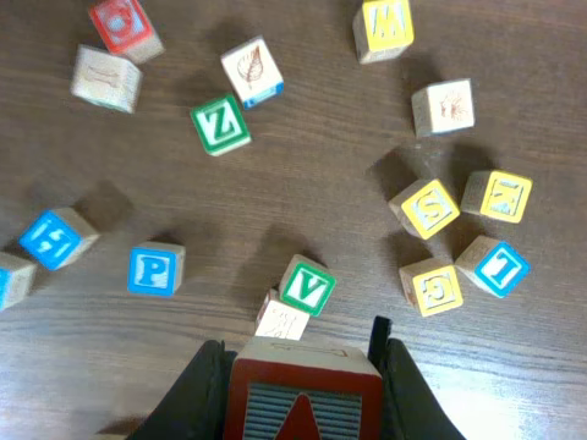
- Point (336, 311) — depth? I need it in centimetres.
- About 30.9 cm
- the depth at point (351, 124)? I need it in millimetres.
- About 295 mm
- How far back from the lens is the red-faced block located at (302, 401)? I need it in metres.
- About 0.074 m
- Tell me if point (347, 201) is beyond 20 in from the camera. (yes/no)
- No
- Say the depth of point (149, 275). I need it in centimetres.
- About 26.5 cm
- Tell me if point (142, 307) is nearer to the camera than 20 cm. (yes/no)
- No
